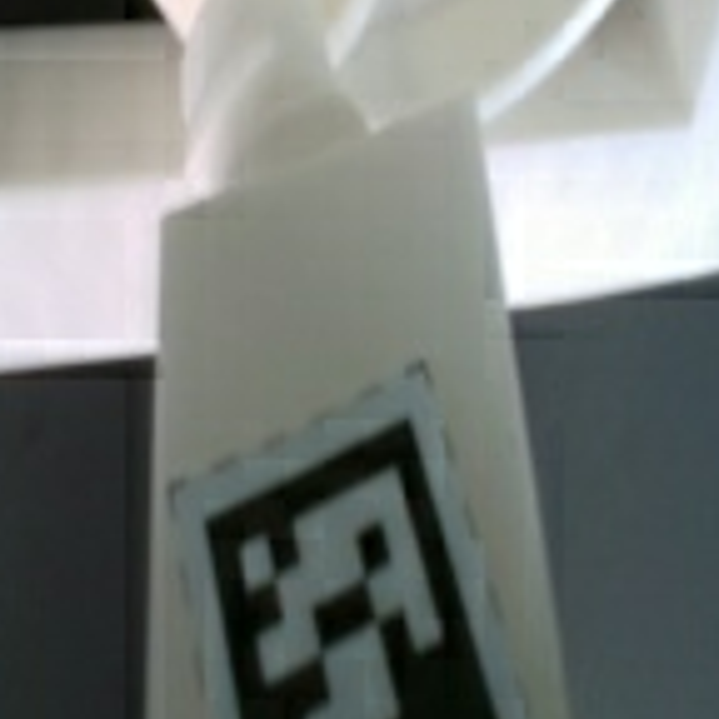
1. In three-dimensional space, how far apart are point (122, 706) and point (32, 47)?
116 mm
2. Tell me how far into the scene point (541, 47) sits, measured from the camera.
135 mm
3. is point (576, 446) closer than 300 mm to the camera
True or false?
true
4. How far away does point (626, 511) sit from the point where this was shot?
233 mm
